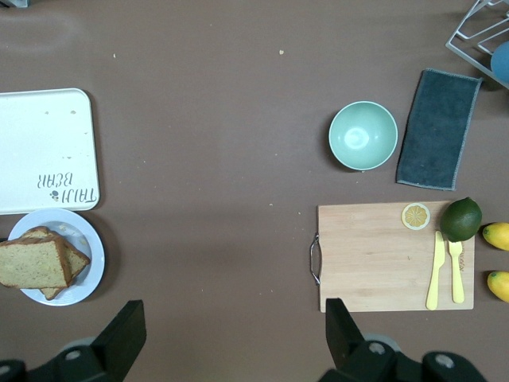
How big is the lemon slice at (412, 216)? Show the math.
Actual size ≈ 5.8 cm
Edge pixels: (402, 216), (429, 216)
Apparent size = 429 - 402 = 27 px
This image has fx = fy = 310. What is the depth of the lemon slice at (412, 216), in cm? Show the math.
Distance from the camera = focal length * actual size / apparent size = 310 * 5.8 / 27 = 66.6 cm
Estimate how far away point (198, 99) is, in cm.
65.7
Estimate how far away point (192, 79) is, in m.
0.654
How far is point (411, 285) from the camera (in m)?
0.659
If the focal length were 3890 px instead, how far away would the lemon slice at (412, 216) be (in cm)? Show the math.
Distance from the camera = focal length * actual size / apparent size = 3890 * 5.8 / 27 = 835.6 cm
